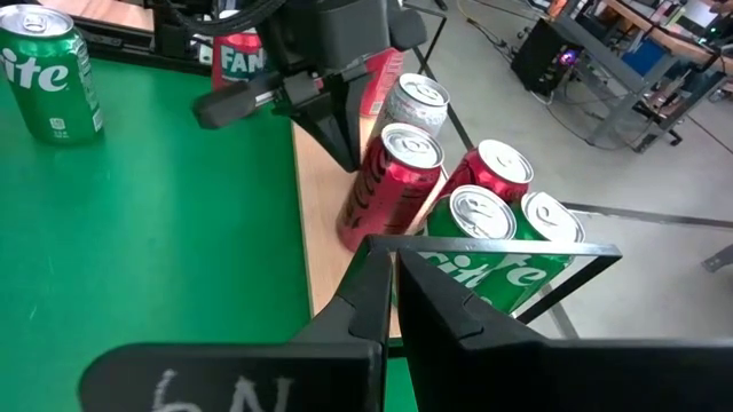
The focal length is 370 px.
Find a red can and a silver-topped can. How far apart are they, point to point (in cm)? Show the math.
Red can: at (397, 176), depth ≈ 28.6 cm
Silver-topped can: at (416, 102), depth ≈ 35.7 cm
Offset in the image plane ≈ 8.0 cm
Depth offset = 35.7 - 28.6 = 7.1 cm
Straight-line distance = sqrt(offset in the image plane^2 + depth offset^2) = sqrt(8.0^2 + 7.1^2) = 10.7 cm
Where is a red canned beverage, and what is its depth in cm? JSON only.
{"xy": [237, 62], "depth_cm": 44.8}
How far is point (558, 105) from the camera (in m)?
3.093
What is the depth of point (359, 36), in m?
0.215
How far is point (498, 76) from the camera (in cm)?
320.1
